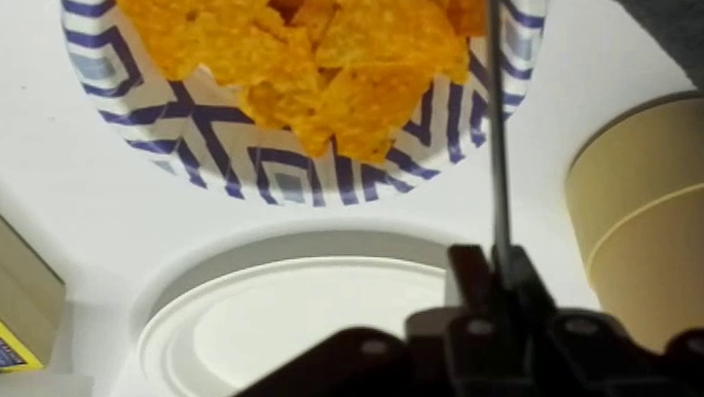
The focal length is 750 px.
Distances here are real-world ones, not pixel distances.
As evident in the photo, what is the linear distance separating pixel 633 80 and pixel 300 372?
23.8 cm

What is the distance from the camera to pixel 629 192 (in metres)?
0.299

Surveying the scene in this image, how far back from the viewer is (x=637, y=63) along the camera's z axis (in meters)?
0.298

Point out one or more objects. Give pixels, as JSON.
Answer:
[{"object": "thin metal utensil", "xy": [496, 74]}]

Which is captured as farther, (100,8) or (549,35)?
(549,35)

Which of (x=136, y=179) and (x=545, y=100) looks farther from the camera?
(x=136, y=179)

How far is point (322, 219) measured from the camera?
1.189 feet

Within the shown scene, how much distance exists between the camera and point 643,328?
0.905 feet

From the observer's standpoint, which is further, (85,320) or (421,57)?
(85,320)

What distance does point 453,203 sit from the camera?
357 mm

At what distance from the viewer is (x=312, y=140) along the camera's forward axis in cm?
28.8

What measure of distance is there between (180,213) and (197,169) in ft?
0.272

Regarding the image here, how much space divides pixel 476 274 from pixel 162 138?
150 mm

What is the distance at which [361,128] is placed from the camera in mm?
269

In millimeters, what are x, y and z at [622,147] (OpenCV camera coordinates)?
(111, -21, 311)

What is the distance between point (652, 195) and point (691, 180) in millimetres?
15

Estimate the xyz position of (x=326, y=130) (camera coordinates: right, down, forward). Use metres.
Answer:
(-0.010, -0.026, 0.284)

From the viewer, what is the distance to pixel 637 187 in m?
0.297
